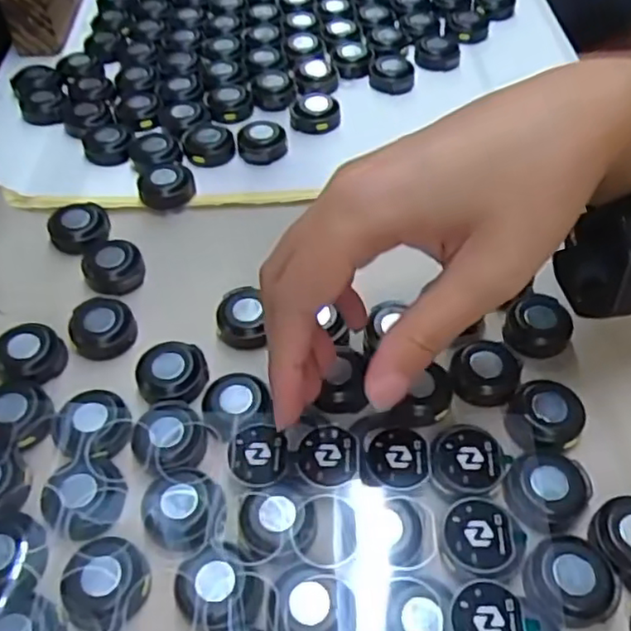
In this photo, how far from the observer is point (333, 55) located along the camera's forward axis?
1.412 feet

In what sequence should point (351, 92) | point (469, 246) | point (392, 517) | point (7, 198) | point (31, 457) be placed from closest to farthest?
point (469, 246)
point (392, 517)
point (31, 457)
point (7, 198)
point (351, 92)

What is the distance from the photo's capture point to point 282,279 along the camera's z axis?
21.3cm

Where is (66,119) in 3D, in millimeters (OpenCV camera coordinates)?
(-151, -119, 391)

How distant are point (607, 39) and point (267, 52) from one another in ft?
2.465

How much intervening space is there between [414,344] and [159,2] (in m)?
0.394

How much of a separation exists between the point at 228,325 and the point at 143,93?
0.198m

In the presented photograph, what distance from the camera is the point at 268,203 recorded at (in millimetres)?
357

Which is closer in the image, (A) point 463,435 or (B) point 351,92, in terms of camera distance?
(A) point 463,435

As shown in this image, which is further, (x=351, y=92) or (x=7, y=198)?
(x=351, y=92)

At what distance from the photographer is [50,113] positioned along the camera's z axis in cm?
39.3

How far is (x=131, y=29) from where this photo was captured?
0.464 metres

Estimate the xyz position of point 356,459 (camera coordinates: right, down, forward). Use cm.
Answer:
(1.6, 5.6, 24.9)

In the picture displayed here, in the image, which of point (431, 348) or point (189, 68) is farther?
point (189, 68)

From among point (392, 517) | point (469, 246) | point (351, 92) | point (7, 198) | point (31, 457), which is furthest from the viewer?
point (351, 92)

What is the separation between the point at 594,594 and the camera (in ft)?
0.711

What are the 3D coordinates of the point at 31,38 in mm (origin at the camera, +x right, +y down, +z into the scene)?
(-196, -192, 445)

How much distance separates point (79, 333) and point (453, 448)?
0.569 ft

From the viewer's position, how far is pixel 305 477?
24.5 centimetres

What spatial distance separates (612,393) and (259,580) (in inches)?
6.61

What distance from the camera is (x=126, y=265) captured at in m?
0.313

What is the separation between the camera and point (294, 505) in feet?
0.785

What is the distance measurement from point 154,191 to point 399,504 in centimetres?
21.3
